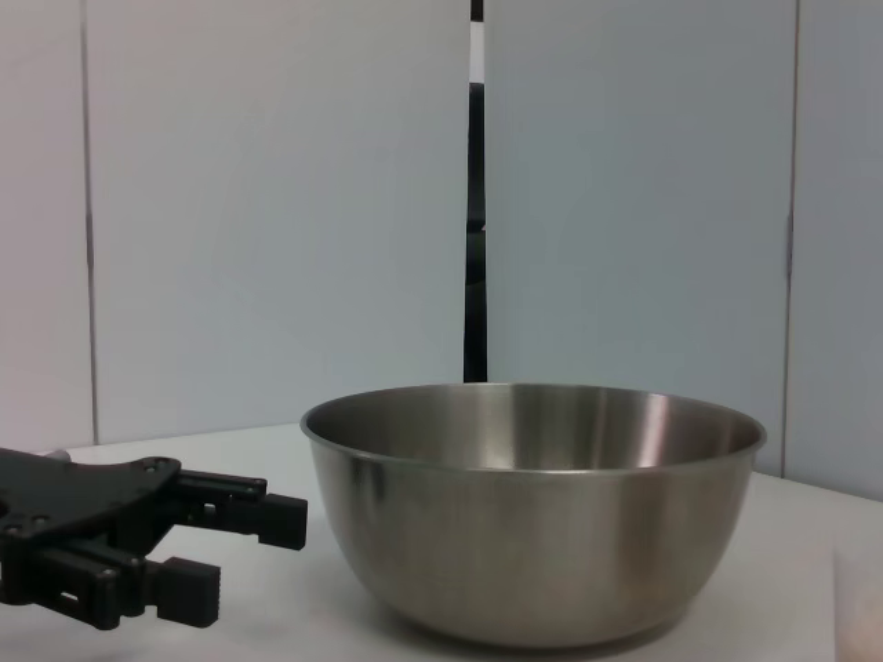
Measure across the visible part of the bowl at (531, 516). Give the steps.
True size ≈ 17.3 cm
Edge pixels: (327, 512), (735, 520)
Apparent size = sqrt((735 - 327)^2 + (520 - 512)^2) = 408 px
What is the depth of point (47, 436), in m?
0.764
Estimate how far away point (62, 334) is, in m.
0.760
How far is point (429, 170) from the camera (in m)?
0.945
